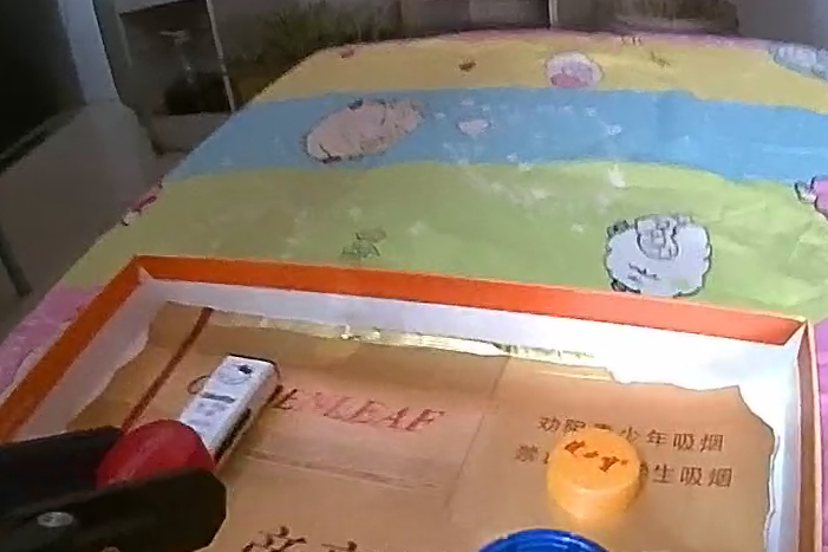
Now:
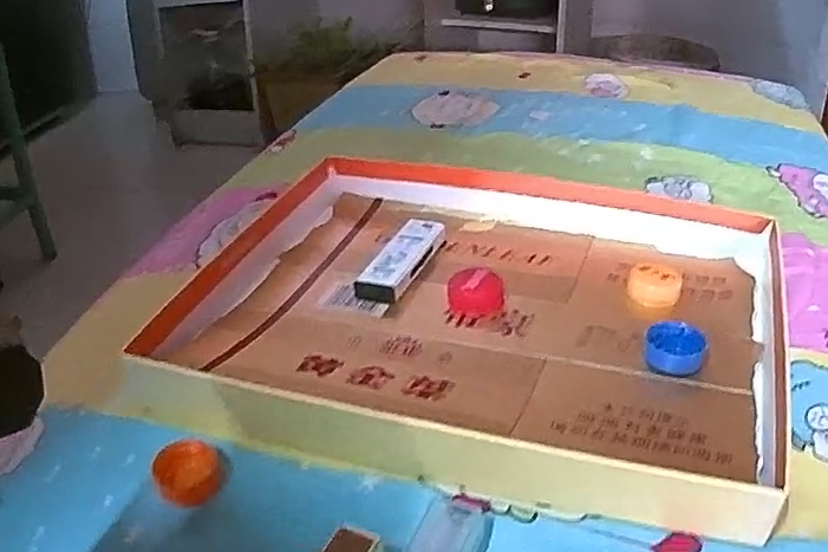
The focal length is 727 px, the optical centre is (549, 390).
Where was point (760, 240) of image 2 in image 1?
[783, 355]
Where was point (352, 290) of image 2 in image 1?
hidden
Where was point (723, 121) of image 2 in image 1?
[732, 110]
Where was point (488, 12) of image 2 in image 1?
out of view
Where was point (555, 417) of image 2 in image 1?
out of view
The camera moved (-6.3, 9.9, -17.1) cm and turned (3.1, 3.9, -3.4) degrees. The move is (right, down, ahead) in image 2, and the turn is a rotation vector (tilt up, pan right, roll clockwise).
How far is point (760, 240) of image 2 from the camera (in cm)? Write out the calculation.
In image 1: (783, 355)
Lens distortion: too large to triangulate
Depth ~ 43.0 cm
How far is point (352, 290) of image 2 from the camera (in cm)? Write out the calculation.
In image 1: hidden, so can't triangulate
Depth ~ 39.8 cm
